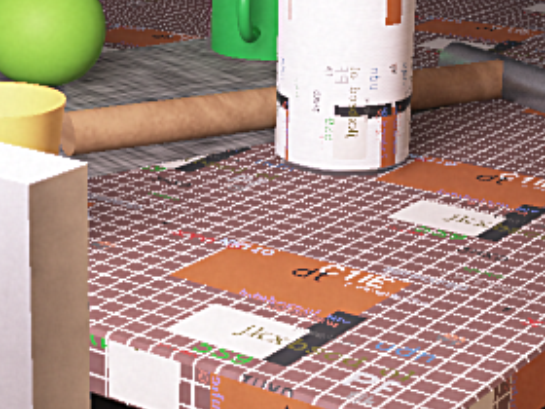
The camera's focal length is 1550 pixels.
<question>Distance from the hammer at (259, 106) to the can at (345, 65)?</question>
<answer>100 millimeters</answer>
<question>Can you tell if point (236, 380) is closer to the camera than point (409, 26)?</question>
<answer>Yes</answer>
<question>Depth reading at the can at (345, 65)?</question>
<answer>818 millimeters</answer>
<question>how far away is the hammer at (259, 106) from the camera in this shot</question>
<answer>906 millimeters</answer>
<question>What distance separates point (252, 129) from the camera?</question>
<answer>911 millimeters</answer>
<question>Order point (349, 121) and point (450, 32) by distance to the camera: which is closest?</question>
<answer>Point (349, 121)</answer>
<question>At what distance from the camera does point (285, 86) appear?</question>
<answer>842 millimeters</answer>
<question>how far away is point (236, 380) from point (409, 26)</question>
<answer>301 millimeters</answer>
